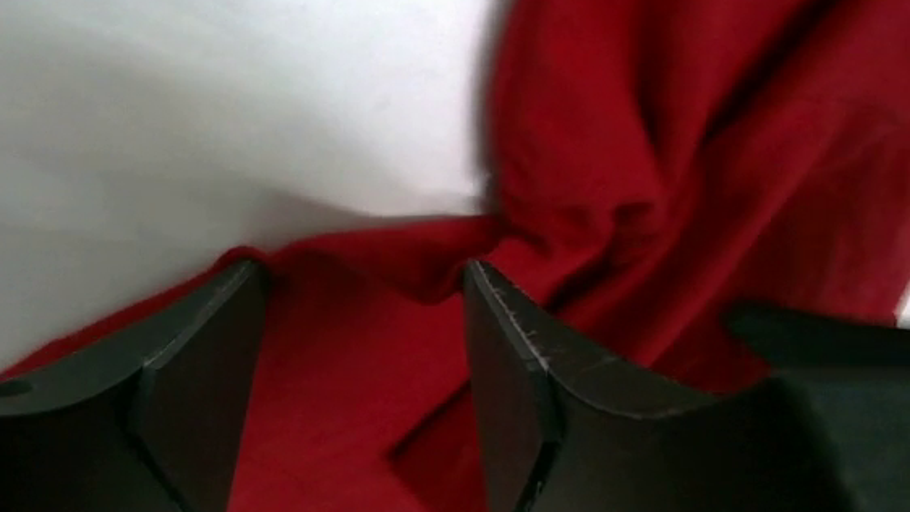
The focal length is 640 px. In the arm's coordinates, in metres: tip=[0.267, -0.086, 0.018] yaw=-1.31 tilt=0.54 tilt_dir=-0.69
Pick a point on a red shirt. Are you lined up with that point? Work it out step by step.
Red shirt: pixel (685, 51)
Going straight down, the gripper lands at: (351, 261)
Offset right in the image ≈ 0.080 m
Offset up in the image ≈ 0.045 m
Image right, in the arm's axes = (cos(yaw), sin(yaw)) = (cos(-1.31), sin(-1.31)) = (0.258, -0.966)
Image up, in the arm's axes = (-sin(yaw), cos(yaw)) = (0.966, 0.258)
Move = offset right × image right + offset up × image up = 0.080 × (0.258, -0.966) + 0.045 × (0.966, 0.258) = (0.064, -0.066) m
New position = tip + move = (0.267, -0.086) + (0.064, -0.066) = (0.331, -0.152) m
Distance to move = √(0.064² + (-0.066)²) = 0.092 m
Lined up (within 0.02 m)? 0.092 ≥ 0.02, so no
